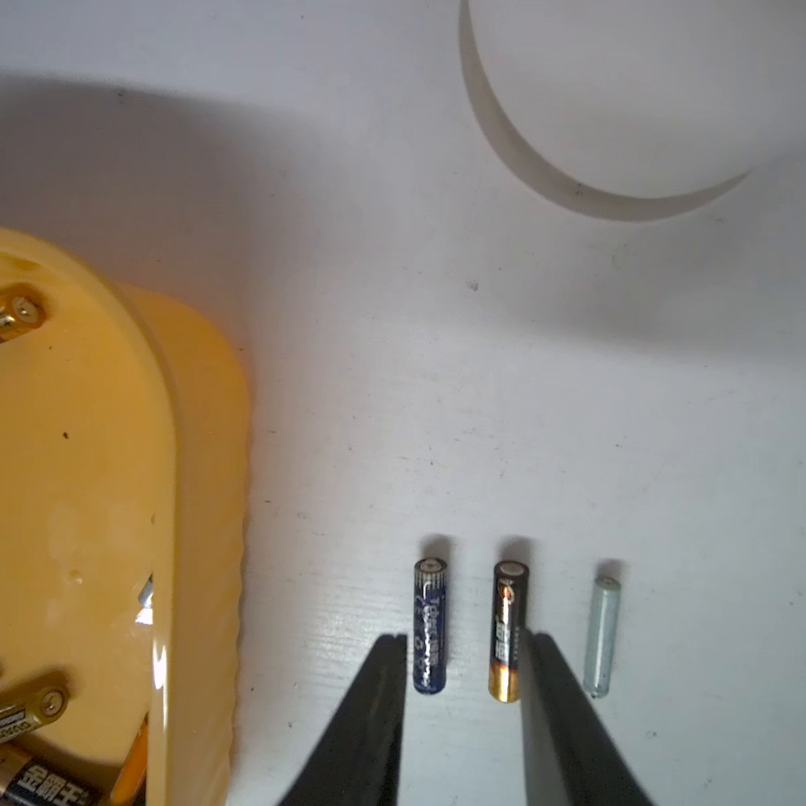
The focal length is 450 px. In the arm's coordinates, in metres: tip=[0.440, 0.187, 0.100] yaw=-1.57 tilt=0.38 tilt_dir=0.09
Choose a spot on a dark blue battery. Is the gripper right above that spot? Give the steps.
Dark blue battery: pixel (432, 569)
Going straight down, the gripper lands at: (465, 514)
Offset right in the image: about -0.012 m
Offset up in the image: about -0.018 m
Image right, in the arm's axes = (cos(yaw), sin(yaw)) = (cos(-1.57), sin(-1.57)) = (0.001, -1.000)
Image up, in the arm's axes = (-sin(yaw), cos(yaw)) = (1.000, 0.001)
Move = offset right * image right + offset up * image up = -0.012 * (0.001, -1.000) + (-0.018) * (1.000, 0.001) = (-0.018, 0.012) m
Target = tip + move = (0.440, 0.187) + (-0.018, 0.012) = (0.422, 0.199) m
Distance to move = sqrt((-0.018)^2 + 0.012^2) = 0.022 m
Lined up (within 0.02 m)? 0.022 >= 0.02, so no
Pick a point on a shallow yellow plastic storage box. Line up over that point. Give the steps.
Shallow yellow plastic storage box: pixel (37, 474)
Going straight down, the gripper lands at: (465, 514)
Offset right in the image: about -0.175 m
Offset up in the image: about 0.013 m
Image right, in the arm's axes = (cos(yaw), sin(yaw)) = (cos(-1.57), sin(-1.57)) = (0.001, -1.000)
Image up, in the arm's axes = (-sin(yaw), cos(yaw)) = (1.000, 0.001)
Move = offset right * image right + offset up * image up = -0.175 * (0.001, -1.000) + 0.013 * (1.000, 0.001) = (0.013, 0.175) m
Target = tip + move = (0.440, 0.187) + (0.013, 0.175) = (0.453, 0.362) m
Distance to move = sqrt(0.013^2 + 0.175^2) = 0.175 m
Lined up to begin with (within 0.02 m)? 0.175 >= 0.02, so no
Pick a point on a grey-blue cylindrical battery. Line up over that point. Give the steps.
Grey-blue cylindrical battery: pixel (606, 592)
Going straight down, the gripper lands at: (465, 514)
Offset right in the image: about 0.055 m
Offset up in the image: about -0.025 m
Image right, in the arm's axes = (cos(yaw), sin(yaw)) = (cos(-1.57), sin(-1.57)) = (0.001, -1.000)
Image up, in the arm's axes = (-sin(yaw), cos(yaw)) = (1.000, 0.001)
Move = offset right * image right + offset up * image up = 0.055 * (0.001, -1.000) + (-0.025) * (1.000, 0.001) = (-0.025, -0.055) m
Target = tip + move = (0.440, 0.187) + (-0.025, -0.055) = (0.415, 0.132) m
Distance to move = sqrt((-0.025)^2 + (-0.055)^2) = 0.060 m
Lined up to begin with (within 0.02 m)? 0.060 >= 0.02, so no
